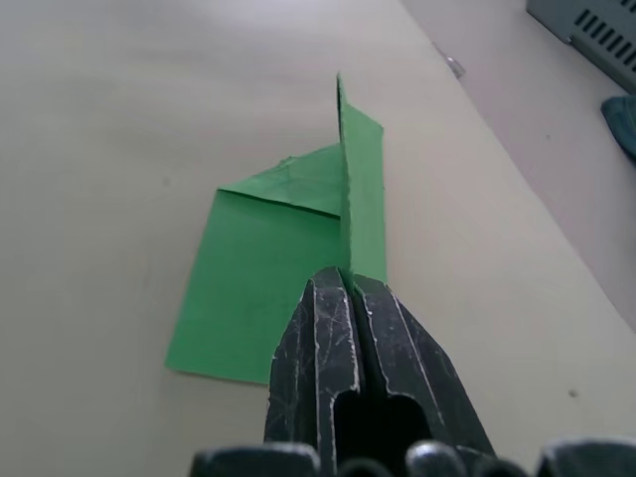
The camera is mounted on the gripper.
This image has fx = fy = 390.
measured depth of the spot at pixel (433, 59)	30.0 cm
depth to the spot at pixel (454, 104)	27.0 cm
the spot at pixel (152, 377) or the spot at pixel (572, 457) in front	The spot at pixel (572, 457)
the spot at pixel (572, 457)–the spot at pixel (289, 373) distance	3.9 cm
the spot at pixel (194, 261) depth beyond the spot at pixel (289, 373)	8.2 cm
